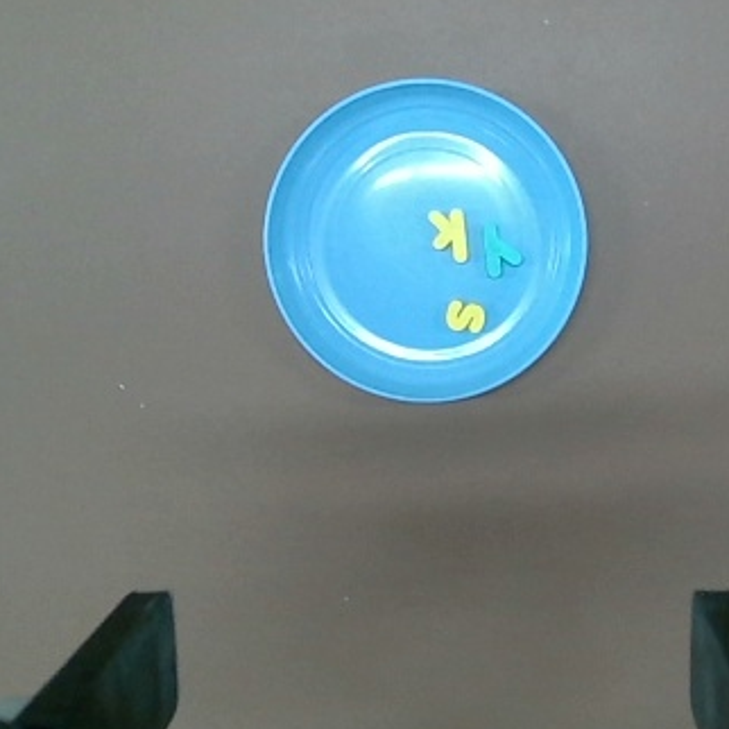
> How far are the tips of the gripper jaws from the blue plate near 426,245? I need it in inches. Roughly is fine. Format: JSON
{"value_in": 16}
